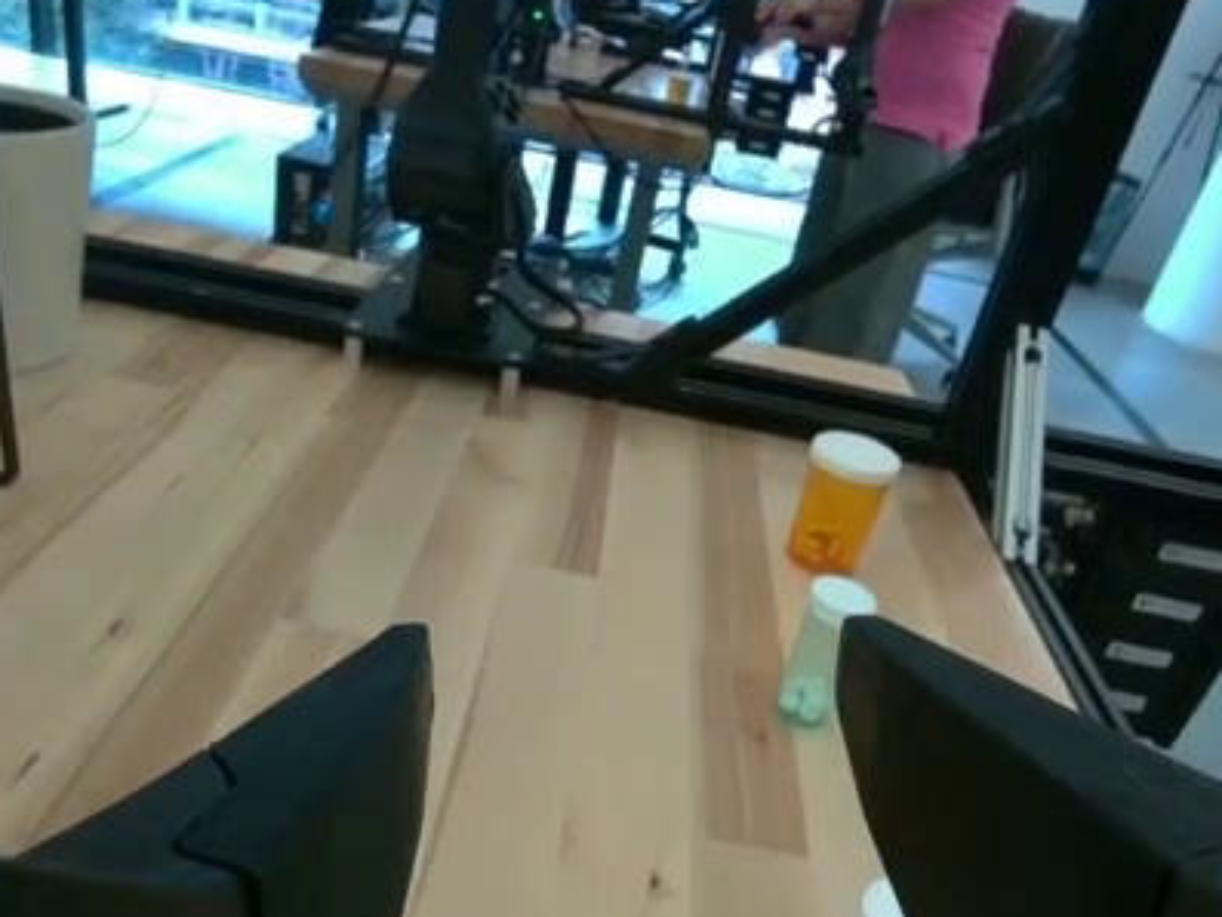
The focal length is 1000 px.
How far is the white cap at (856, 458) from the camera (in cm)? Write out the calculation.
Real span ~ 4.4 cm
Edge pixels: (811, 443), (896, 471)
Span in pixels = sqrt((896 - 811)**2 + (471 - 443)**2) = 89 px
Depth = focal length * real span / span in pixels = 1000 * 4.4 / 89 = 49.4 cm
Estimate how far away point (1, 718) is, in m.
0.352
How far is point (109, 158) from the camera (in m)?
3.666
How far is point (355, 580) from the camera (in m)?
0.459
